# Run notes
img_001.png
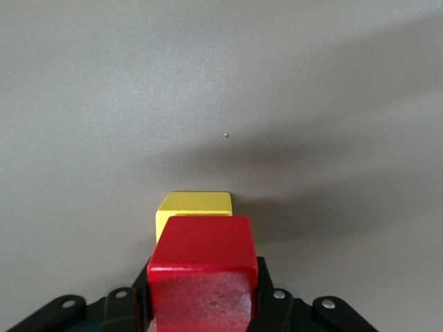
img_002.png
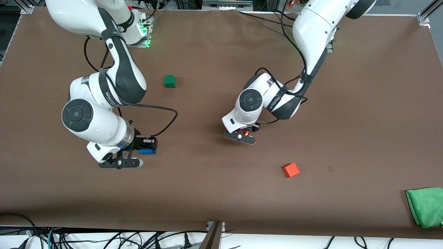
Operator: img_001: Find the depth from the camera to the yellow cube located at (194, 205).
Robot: 17.8 centimetres
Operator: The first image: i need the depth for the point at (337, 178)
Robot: 21.4 centimetres
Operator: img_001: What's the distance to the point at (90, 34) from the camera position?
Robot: 18.9 centimetres
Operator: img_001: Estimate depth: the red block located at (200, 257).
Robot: 12.3 centimetres
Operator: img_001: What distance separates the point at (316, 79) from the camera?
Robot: 19.9 centimetres
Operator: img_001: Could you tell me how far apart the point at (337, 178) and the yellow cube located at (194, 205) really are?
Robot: 11.7 centimetres
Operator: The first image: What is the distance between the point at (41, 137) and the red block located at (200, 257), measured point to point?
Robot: 16.4 centimetres
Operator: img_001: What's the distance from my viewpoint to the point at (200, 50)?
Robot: 19.3 centimetres
